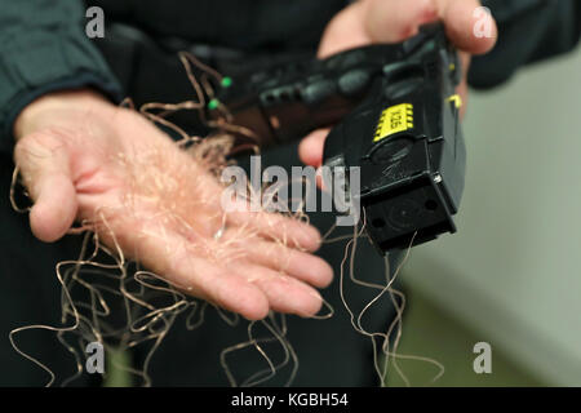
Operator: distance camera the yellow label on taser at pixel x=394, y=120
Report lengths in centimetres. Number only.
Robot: 47.0
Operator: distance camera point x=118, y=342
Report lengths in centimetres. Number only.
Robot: 61.1
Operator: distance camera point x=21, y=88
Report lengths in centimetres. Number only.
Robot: 53.1
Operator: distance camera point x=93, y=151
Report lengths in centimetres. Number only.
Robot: 50.9
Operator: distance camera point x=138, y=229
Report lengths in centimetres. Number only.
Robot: 50.3
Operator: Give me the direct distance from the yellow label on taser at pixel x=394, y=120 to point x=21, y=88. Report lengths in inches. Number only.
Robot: 8.3
